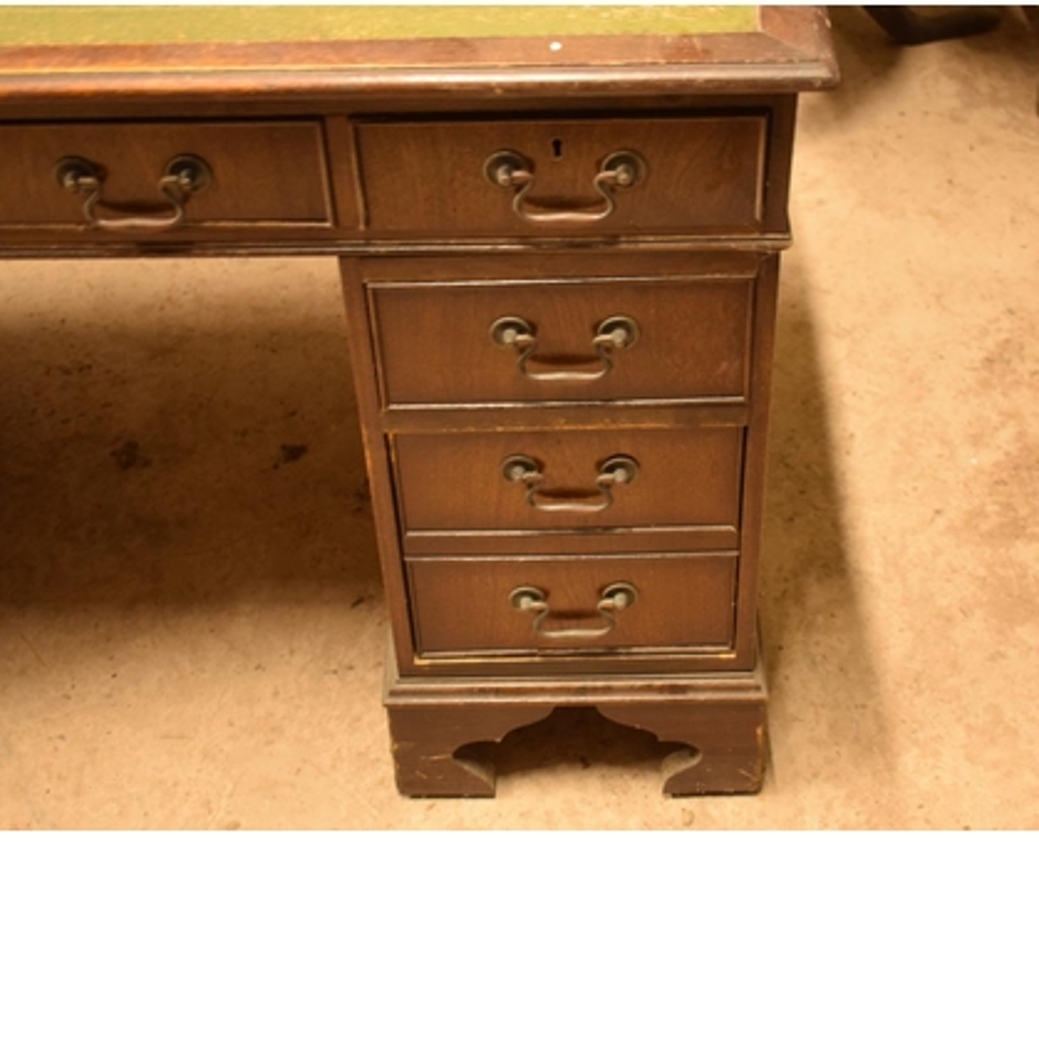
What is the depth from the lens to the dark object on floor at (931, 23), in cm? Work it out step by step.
Edge pixels: (866, 14), (1001, 15)
True size across the view ≈ 28.4 cm
Apparent size = √((1001 − 866)² + (15 − 14)²) = 135 px
Focal length ≈ 1410 px
Distance from the camera = focal length × true size / apparent size = 1410 × 28.4 / 135 = 296.6 cm
